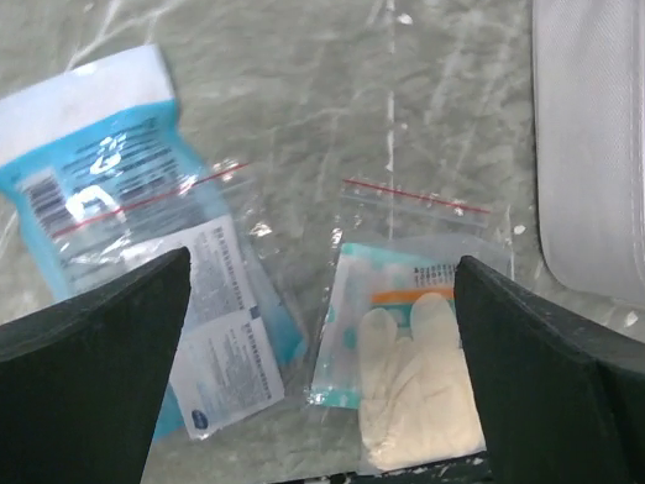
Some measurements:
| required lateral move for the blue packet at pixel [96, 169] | left |
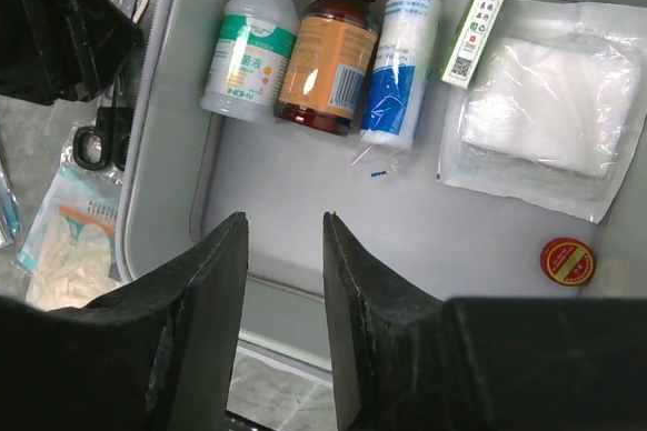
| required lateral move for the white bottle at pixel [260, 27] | left |
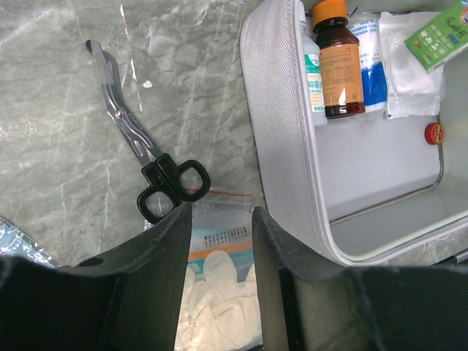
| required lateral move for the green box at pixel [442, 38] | right |
